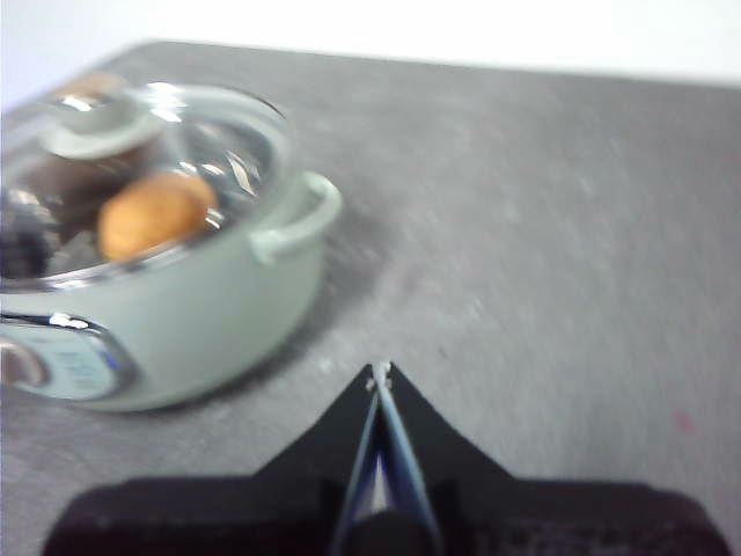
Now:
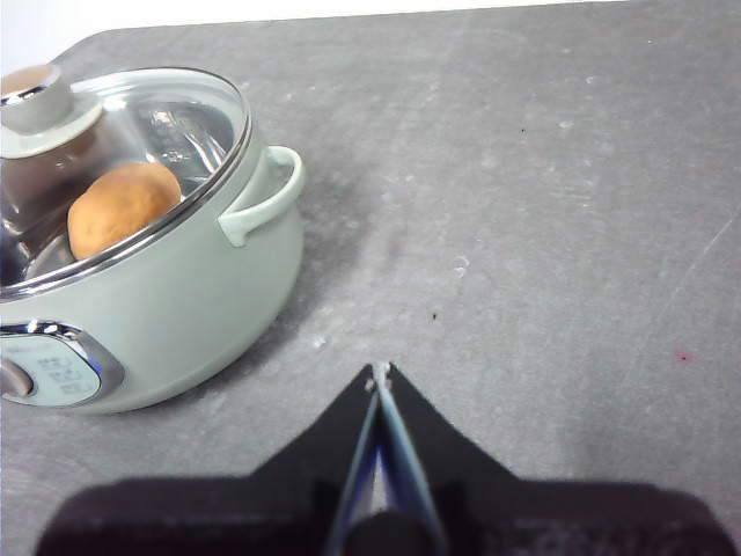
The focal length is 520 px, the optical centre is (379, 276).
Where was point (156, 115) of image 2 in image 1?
[203, 131]
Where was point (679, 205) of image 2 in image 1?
[692, 274]
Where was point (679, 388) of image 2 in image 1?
[677, 453]
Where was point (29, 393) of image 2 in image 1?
[41, 383]
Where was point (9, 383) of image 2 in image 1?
[23, 372]
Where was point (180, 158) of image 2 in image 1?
[217, 172]
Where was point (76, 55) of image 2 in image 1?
[126, 65]
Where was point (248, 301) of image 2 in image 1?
[265, 317]
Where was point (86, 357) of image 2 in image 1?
[105, 355]
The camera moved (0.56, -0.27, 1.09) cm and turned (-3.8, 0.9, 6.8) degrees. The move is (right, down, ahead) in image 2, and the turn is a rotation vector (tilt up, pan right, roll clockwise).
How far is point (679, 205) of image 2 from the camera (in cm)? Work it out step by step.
In image 1: (692, 274)
Lens distortion: small
Corrected for the turn = (692, 274) rotated by (3.8, -0.9, -6.8) degrees = (678, 203)
Disparity in y = 203 − 205 = -2 px, too small to triangulate
Depth by eye ≈ 40.8 cm
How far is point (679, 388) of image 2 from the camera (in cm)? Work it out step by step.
In image 1: (677, 453)
Lens distortion: small
Corrected for the turn = (677, 453) rotated by (3.8, -0.9, -6.8) degrees = (677, 379)
Disparity in y = 379 − 388 = -9 px, too small to triangulate
Depth by eye ≈ 31.1 cm
